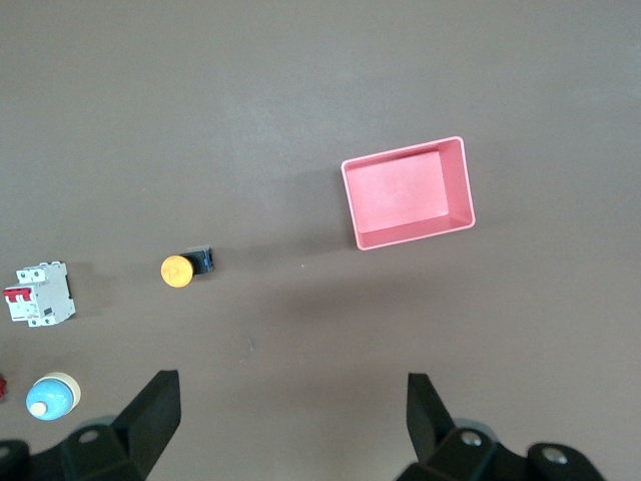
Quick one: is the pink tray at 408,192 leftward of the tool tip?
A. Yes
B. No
B
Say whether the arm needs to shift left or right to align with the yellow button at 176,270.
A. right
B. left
B
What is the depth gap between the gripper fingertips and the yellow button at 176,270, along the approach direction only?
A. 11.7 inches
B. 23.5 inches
A
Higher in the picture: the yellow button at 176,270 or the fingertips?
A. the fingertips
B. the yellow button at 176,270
B
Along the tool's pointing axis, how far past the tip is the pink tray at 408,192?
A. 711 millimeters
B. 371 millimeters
B
